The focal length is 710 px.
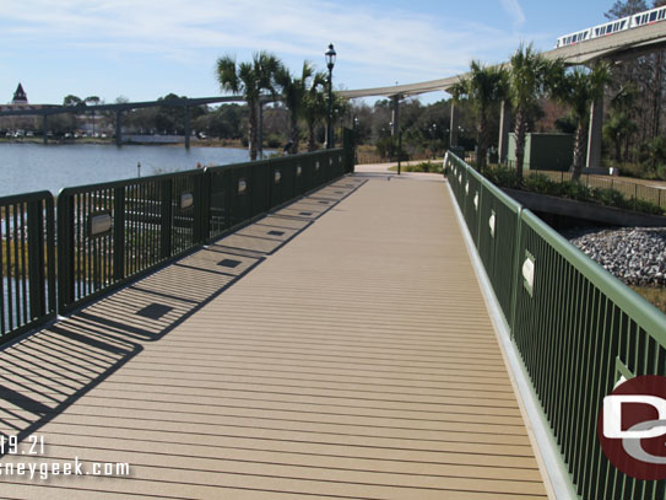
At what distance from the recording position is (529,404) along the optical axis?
491 centimetres

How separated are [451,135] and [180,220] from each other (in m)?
53.5

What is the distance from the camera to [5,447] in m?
4.13

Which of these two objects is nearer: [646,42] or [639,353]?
[639,353]

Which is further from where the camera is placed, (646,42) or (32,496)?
(646,42)

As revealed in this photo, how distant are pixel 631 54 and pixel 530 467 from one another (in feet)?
173

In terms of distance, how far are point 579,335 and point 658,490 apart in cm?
135

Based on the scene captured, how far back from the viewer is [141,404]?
482cm

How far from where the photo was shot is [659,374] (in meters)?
2.58

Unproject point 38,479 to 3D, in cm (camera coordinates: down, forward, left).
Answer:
(122, 382, 156)

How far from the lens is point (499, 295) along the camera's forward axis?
24.8 feet

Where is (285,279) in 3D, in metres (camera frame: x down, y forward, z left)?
(0.37, 8.99, 0.60)

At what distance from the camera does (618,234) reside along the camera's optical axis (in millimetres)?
33765

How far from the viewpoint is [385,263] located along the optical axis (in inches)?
408

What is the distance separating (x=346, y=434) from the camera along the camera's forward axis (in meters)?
4.46

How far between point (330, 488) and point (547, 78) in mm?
37804

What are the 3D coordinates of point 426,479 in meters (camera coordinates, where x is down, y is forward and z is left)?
(1.26, 3.92, -0.51)

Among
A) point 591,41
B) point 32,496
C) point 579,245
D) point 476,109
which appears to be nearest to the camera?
point 32,496

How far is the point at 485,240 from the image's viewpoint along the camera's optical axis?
31.6 ft

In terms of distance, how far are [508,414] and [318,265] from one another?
538cm

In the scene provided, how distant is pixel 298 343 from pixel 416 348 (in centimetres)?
104

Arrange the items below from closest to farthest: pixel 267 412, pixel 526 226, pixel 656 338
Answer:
pixel 656 338
pixel 267 412
pixel 526 226
